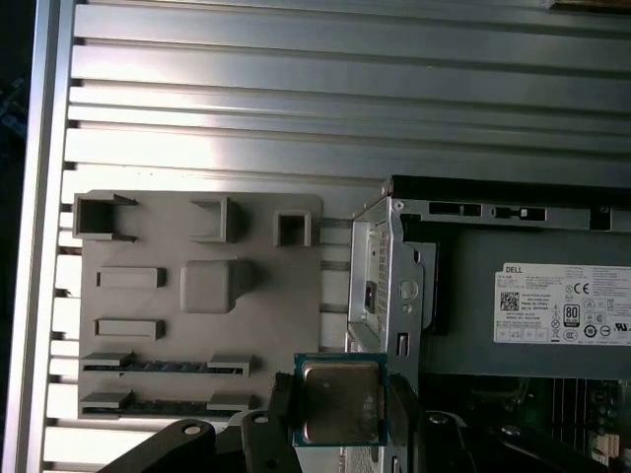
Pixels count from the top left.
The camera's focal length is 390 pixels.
[request] what depth is the grey fixture plate @ (x=196, y=297) at
A) 131 millimeters
B) 217 millimeters
C) 47 millimeters
D) 79 millimeters
[reply] B
[request] Find the real distance, not the image one, between the spot at (x=117, y=369) and the cpu @ (x=339, y=398).
A) 257 millimeters
B) 831 millimeters
C) 1495 millimeters
D) 462 millimeters
[reply] A
[request] How far from the camera would you say the cpu @ (x=339, y=398) is?
A) 290 millimeters
B) 153 millimeters
[reply] B
[request] Measure how much further back the spot at (x=117, y=369) is relative to the spot at (x=446, y=369).
A) 126 millimeters
B) 250 millimeters
C) 496 millimeters
[reply] A
